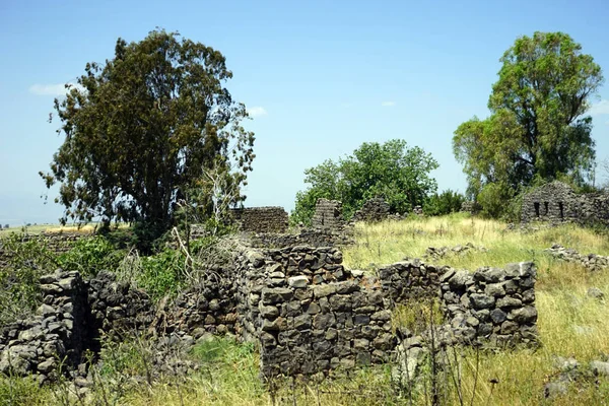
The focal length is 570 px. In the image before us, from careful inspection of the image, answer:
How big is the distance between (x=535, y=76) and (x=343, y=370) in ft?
115

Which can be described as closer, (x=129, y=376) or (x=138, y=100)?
(x=129, y=376)

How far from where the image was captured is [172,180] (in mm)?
28938

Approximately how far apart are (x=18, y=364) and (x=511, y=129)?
3513cm

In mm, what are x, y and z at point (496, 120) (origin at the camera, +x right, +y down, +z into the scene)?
(12964, -5576, 38375)

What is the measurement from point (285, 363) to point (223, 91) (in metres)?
25.2

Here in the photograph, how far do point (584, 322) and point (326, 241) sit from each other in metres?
12.6

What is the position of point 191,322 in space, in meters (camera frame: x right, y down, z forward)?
(-2.18, 2.30, 10.99)

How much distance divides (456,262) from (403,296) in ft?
14.6

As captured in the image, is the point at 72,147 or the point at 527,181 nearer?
the point at 72,147

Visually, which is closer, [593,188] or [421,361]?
[421,361]

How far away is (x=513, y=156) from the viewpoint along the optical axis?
1526 inches

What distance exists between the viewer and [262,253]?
36.4ft

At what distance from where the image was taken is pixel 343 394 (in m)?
6.64

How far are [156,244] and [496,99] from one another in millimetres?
25826

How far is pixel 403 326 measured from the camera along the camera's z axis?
9.52 meters

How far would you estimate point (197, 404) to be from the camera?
6.70m

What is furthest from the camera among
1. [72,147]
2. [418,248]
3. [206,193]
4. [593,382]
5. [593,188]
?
[593,188]

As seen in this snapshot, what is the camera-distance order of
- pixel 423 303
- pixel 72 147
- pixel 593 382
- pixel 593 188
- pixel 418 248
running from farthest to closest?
pixel 593 188, pixel 72 147, pixel 418 248, pixel 423 303, pixel 593 382

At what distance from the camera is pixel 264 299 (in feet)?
24.9

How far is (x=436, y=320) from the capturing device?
955 cm

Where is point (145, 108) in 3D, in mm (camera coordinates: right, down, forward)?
(-7764, -4638, 27828)

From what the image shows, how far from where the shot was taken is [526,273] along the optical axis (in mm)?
8227
